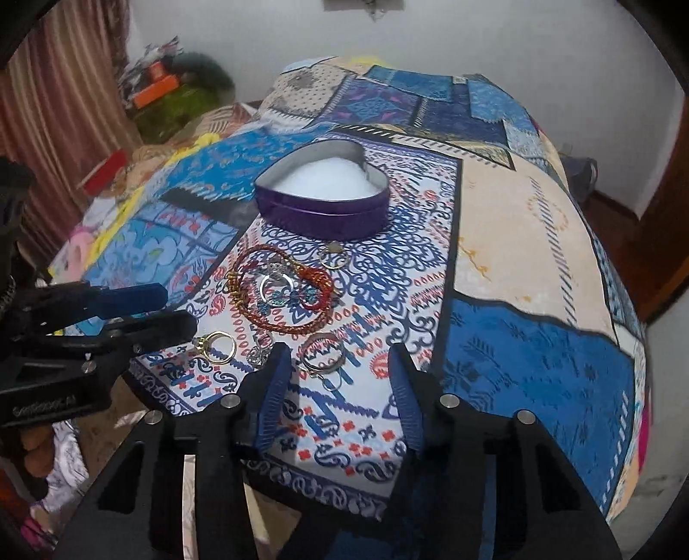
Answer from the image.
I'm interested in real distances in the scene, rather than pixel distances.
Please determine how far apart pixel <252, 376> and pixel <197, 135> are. 1184 mm
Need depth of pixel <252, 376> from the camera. 92 mm
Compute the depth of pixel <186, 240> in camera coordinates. 200 mm
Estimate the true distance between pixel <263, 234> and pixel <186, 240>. 73 mm
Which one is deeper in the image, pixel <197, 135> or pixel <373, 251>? pixel <197, 135>
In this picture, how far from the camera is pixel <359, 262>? 168 mm
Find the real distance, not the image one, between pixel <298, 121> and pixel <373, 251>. 454 mm
